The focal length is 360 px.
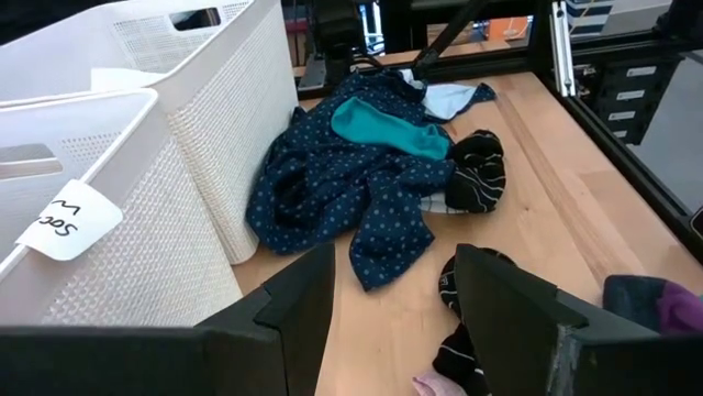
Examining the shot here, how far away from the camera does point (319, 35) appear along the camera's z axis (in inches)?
23.32

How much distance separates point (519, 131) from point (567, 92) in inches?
6.75

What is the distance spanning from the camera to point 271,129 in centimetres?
49.9

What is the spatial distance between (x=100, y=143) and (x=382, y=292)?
290 millimetres

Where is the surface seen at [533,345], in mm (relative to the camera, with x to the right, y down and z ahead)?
(33, 26, 65)

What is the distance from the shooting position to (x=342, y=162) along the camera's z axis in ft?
1.733

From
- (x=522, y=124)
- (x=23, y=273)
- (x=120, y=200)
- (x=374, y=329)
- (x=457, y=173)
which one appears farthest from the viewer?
(x=522, y=124)

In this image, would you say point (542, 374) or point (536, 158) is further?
point (536, 158)

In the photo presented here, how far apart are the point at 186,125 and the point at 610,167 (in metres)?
0.525

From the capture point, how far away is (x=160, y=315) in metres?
0.231

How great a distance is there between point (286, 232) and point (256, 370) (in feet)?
1.294

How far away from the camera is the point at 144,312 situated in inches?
8.46

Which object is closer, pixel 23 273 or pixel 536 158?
pixel 23 273

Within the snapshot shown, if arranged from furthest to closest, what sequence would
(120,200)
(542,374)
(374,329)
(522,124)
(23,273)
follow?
(522,124) → (374,329) → (120,200) → (23,273) → (542,374)

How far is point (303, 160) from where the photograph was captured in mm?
519

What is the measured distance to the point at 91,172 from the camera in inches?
6.94

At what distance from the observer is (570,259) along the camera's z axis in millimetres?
374

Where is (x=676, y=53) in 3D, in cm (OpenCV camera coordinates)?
(66.3, -30.9, 72.7)

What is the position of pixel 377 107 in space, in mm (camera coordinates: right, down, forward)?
(37, -159, 593)

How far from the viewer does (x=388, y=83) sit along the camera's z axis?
2.064 feet

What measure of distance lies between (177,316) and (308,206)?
23.6cm

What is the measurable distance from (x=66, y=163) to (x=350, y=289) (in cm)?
28.6

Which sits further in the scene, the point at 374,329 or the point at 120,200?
the point at 374,329
